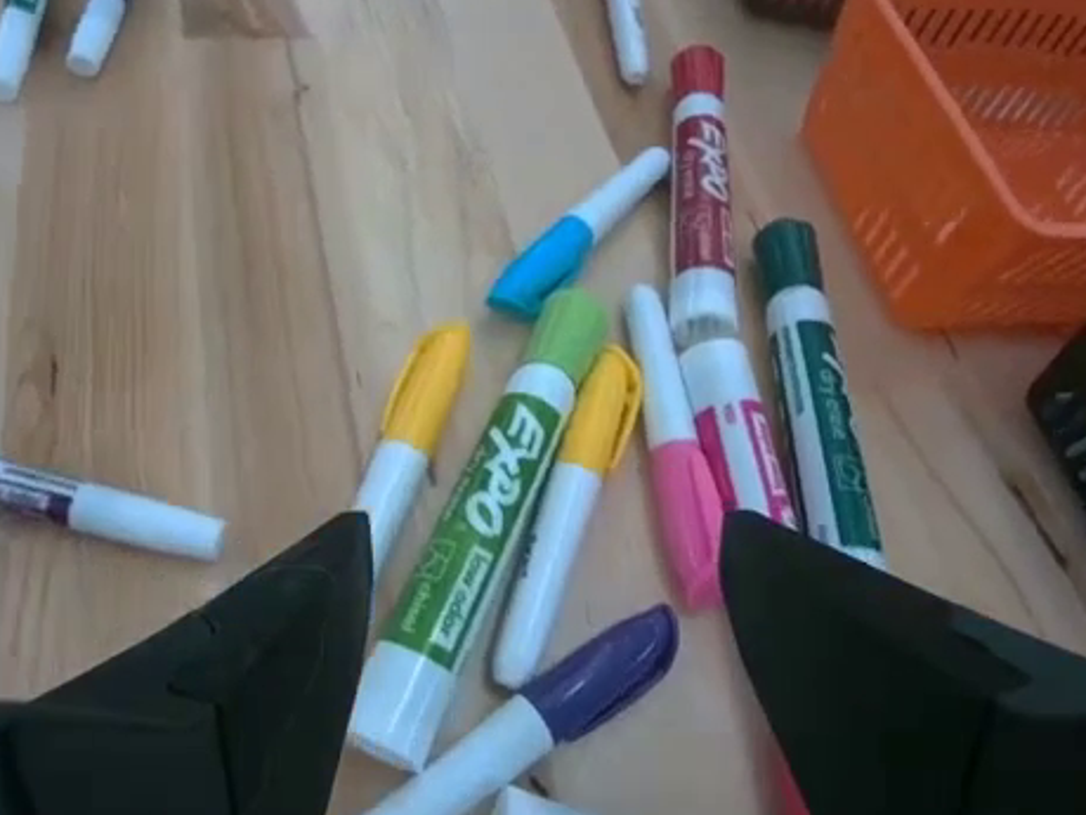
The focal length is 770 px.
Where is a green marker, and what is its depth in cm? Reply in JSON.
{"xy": [409, 676], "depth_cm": 14.1}
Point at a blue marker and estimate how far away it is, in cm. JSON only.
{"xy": [546, 270], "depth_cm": 20.5}
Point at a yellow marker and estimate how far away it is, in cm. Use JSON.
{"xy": [430, 379], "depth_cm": 18.3}
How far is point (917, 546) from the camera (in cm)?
19.5
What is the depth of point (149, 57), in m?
0.233
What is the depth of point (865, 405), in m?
0.215
